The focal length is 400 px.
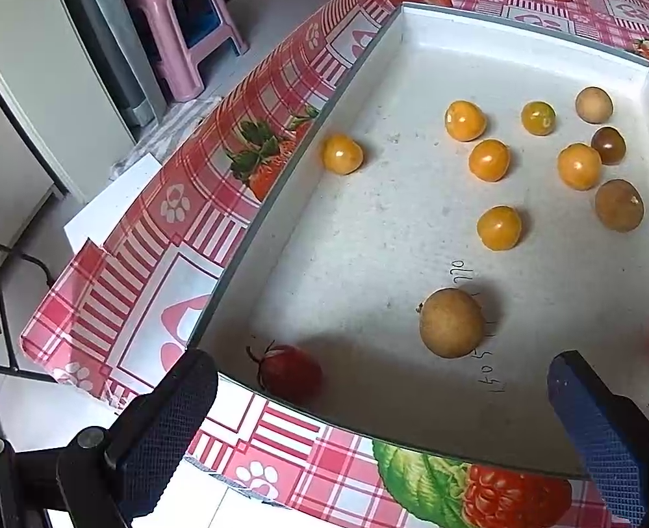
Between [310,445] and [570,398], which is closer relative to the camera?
[570,398]

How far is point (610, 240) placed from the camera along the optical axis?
0.17 m

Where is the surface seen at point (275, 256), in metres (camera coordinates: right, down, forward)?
(-0.023, -0.003, 0.190)

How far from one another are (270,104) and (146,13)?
3.964 ft

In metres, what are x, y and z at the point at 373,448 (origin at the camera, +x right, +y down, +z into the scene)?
(0.017, 0.072, 0.144)

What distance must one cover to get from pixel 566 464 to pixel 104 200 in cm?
92.9

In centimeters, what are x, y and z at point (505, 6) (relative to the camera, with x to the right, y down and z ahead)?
(17.9, -26.5, 31.9)

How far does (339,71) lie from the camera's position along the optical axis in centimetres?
25.8

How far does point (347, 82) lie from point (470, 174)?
8.8cm

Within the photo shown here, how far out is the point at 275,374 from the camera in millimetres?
145

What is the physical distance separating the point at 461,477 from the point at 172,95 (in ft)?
4.83

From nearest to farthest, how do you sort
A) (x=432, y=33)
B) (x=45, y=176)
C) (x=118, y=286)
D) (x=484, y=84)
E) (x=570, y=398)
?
1. (x=570, y=398)
2. (x=118, y=286)
3. (x=484, y=84)
4. (x=432, y=33)
5. (x=45, y=176)

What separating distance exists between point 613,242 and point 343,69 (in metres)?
0.21

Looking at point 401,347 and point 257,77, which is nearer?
point 401,347

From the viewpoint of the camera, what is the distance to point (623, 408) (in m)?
0.07

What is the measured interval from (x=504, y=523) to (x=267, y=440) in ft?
0.32

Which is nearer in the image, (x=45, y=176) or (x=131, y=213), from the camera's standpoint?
(x=131, y=213)

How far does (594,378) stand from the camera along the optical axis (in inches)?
3.30

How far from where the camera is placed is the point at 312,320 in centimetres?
17.5

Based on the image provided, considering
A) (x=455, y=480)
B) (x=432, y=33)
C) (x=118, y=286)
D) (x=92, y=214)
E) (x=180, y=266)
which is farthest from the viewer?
(x=92, y=214)

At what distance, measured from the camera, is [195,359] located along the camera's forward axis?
101 mm

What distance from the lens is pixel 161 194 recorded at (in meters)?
0.17

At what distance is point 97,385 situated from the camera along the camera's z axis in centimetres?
15.2
